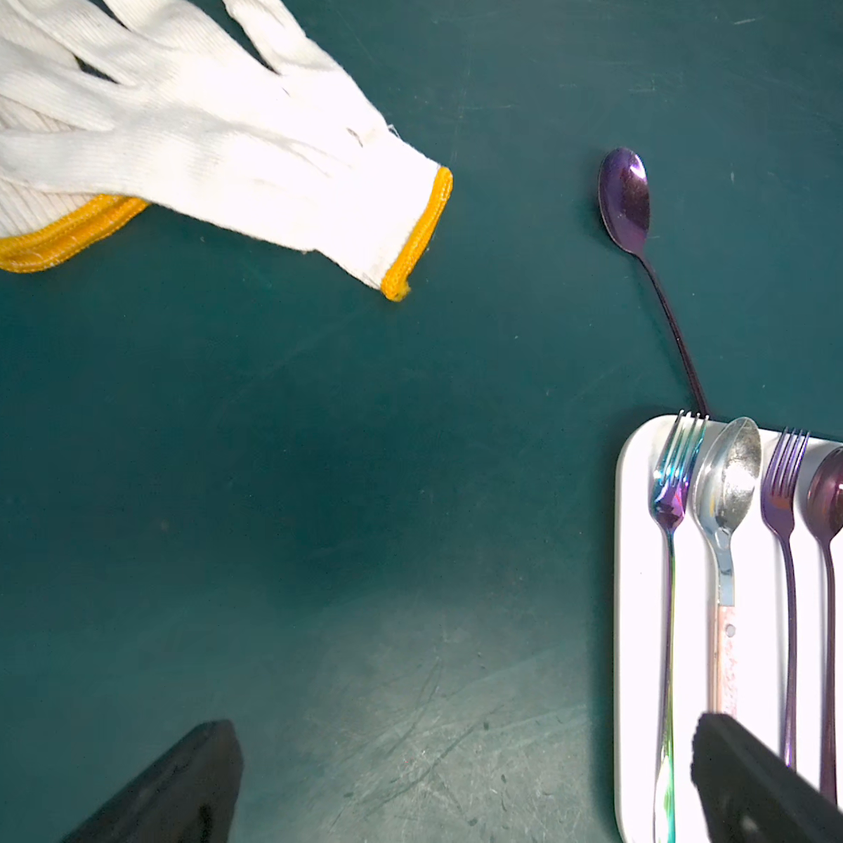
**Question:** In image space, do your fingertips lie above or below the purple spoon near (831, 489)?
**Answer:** Below.

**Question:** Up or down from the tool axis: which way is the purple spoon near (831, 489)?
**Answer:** Down.

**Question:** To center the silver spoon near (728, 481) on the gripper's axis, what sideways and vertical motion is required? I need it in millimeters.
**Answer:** 139 mm to the right, 45 mm down.

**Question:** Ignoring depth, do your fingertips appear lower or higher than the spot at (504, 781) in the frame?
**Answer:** Higher.

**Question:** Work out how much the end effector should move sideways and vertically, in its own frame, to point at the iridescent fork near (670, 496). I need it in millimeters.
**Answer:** 109 mm to the right, 53 mm down.

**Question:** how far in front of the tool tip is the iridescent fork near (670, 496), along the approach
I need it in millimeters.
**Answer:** 153 mm.

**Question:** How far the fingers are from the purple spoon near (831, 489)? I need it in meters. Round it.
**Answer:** 0.28 m.

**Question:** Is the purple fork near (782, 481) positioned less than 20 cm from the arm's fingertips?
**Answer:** Nope.

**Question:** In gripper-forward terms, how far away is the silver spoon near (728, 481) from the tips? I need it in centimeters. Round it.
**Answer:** 15 cm.

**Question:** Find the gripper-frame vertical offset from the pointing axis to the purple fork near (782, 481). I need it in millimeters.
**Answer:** 60 mm down.

